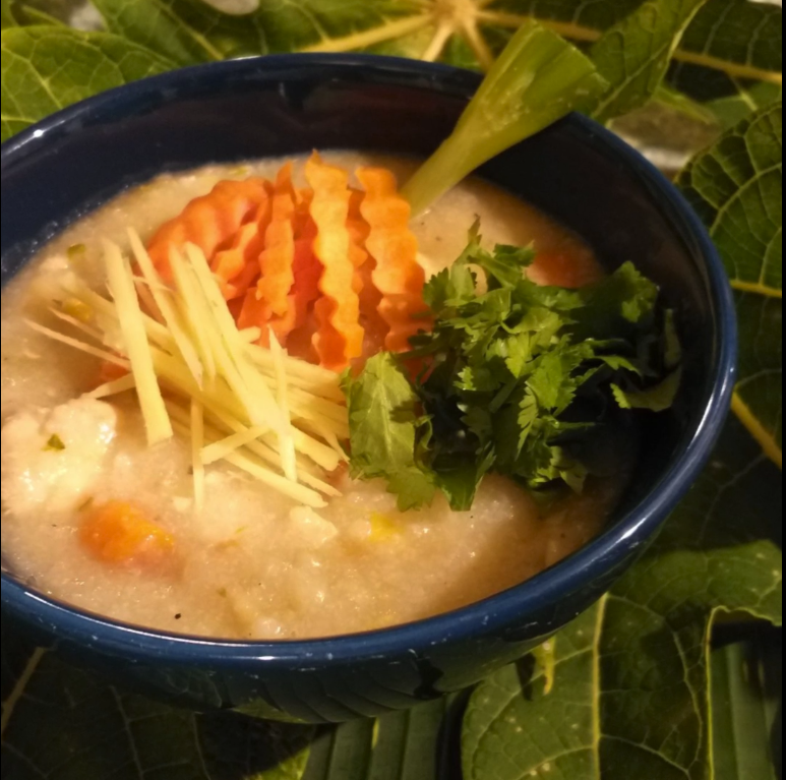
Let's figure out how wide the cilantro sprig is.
around 44 millimeters
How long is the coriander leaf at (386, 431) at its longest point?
around 27 millimeters
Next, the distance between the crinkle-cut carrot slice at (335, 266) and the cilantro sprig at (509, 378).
around 43 millimeters
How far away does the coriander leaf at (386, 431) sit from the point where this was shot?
around 227 millimeters
